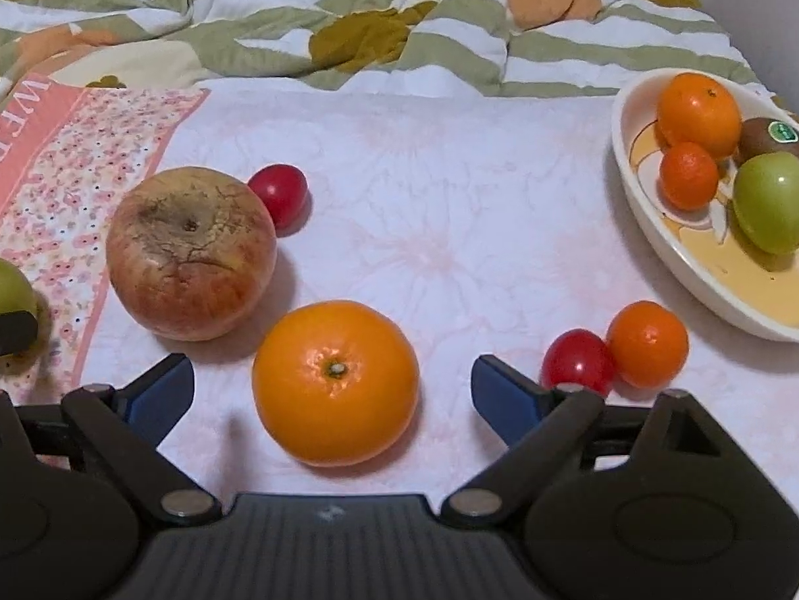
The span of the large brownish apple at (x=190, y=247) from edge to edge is 2.7 inches.
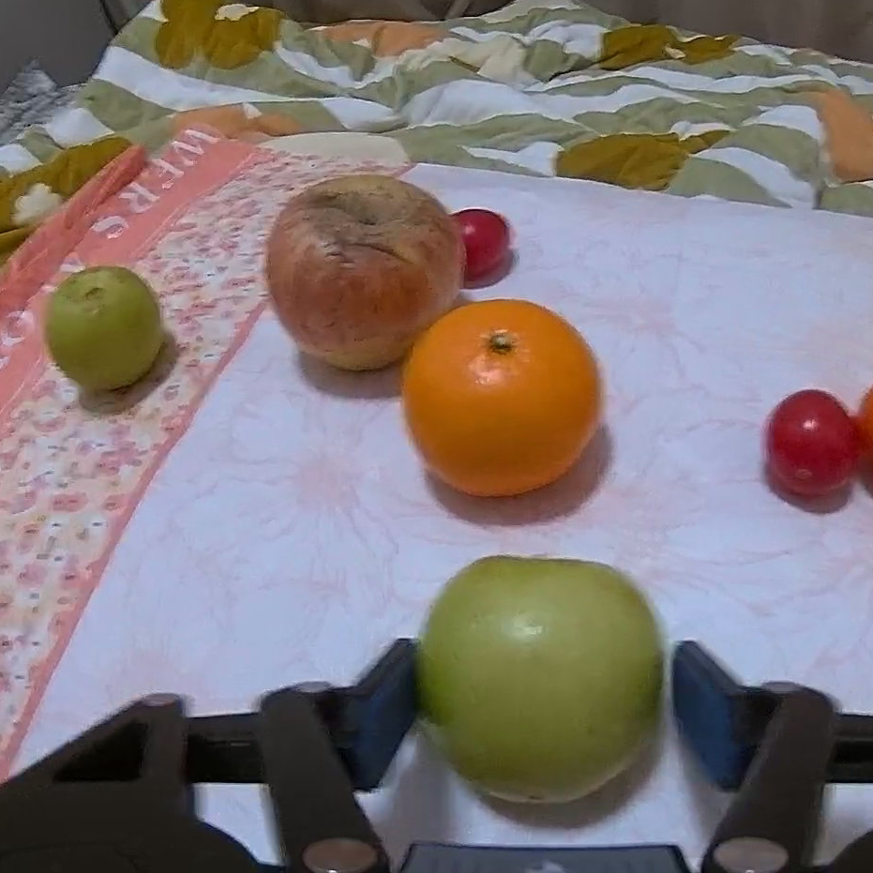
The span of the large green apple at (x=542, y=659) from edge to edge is 1.8 inches.
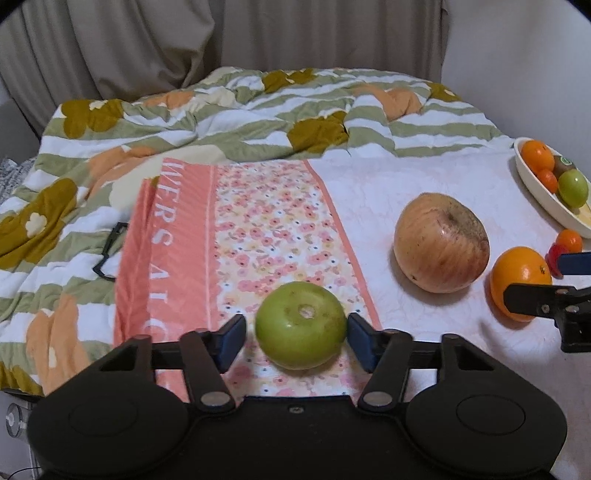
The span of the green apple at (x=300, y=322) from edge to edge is 1.9 inches.
